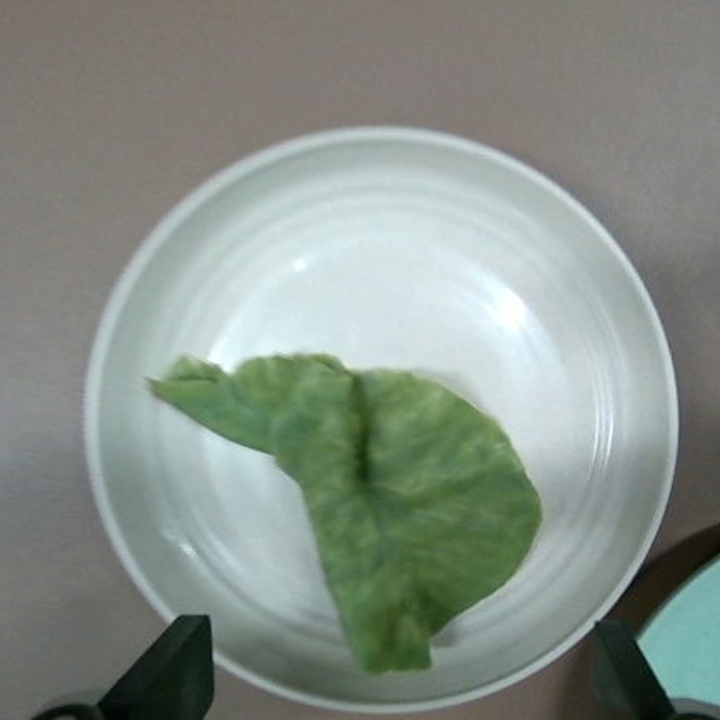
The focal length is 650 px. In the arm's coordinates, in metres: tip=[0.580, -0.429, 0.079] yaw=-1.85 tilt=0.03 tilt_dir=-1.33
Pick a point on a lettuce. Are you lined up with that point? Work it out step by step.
Lettuce: at (389, 500)
Going straight down, the gripper lands at: (410, 569)
Error right in the picture ≈ -0.007 m
Error up in the picture ≈ 0.025 m
Picture right, in the arm's axes = (cos(yaw), sin(yaw)) = (cos(-1.85), sin(-1.85)) = (-0.276, -0.961)
Picture up, in the arm's axes = (-sin(yaw), cos(yaw)) = (0.961, -0.276)
Move = error right × picture right + error up × picture up = -0.007 × (-0.276, -0.961) + 0.025 × (0.961, -0.276) = (0.026, 0.000) m
Target = tip + move = (0.580, -0.429) + (0.026, 0.000) = (0.606, -0.429) m
Distance to move = √(0.026² + 0.000²) = 0.026 m
Lined up (within 0.02 m)? 0.026 ≥ 0.02, so no
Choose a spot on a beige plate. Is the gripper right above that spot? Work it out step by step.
Beige plate: at (405, 250)
Going straight down, the gripper lands at: (410, 569)
Error right in the picture ≈ 0.001 m
Error up in the picture ≈ 0.114 m
Picture right, in the arm's axes = (cos(yaw), sin(yaw)) = (cos(-1.85), sin(-1.85)) = (-0.276, -0.961)
Picture up, in the arm's axes = (-sin(yaw), cos(yaw)) = (0.961, -0.276)
Move = error right × picture right + error up × picture up = 0.001 × (-0.276, -0.961) + 0.114 × (0.961, -0.276) = (0.109, -0.032) m
Target = tip + move = (0.580, -0.429) + (0.109, -0.032) = (0.689, -0.461) m
Distance to move = √(0.109² + (-0.032)²) = 0.114 m
Lined up (within 0.02 m)? 0.114 ≥ 0.02, so no
